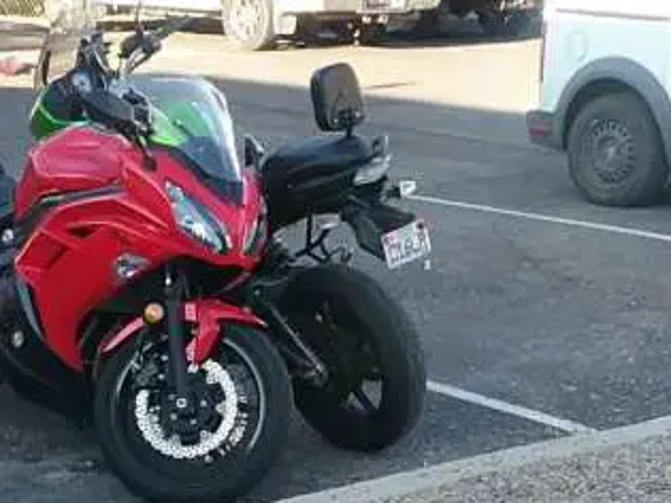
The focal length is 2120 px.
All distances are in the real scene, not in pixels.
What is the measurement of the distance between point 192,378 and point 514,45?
67.2ft

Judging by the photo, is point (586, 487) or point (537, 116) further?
point (537, 116)

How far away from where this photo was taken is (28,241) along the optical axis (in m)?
6.92

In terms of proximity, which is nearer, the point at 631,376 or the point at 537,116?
the point at 631,376

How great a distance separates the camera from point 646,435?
6.94 metres

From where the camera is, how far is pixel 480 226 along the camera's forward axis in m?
12.0

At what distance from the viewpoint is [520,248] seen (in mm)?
11339

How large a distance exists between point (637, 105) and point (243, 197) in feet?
21.3

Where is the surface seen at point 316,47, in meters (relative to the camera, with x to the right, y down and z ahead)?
(-0.23, -2.42, 25.36)

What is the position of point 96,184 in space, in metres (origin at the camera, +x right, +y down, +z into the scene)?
(-0.75, -0.21, 6.67)

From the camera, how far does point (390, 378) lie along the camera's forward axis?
6926mm

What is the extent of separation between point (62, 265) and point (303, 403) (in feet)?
3.19

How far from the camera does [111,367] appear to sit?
6622mm

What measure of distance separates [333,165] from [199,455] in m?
1.05

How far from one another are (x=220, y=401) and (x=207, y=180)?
2.27ft

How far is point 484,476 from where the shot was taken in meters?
6.38

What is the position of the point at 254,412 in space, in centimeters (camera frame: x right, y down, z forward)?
(-25, 49, 643)

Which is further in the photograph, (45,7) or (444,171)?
(45,7)

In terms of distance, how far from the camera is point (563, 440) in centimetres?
703

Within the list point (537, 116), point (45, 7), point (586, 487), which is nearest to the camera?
point (586, 487)

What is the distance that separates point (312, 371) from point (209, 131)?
33.9 inches

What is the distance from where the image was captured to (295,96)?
64.1 feet

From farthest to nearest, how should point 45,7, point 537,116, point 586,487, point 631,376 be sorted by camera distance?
point 45,7, point 537,116, point 631,376, point 586,487
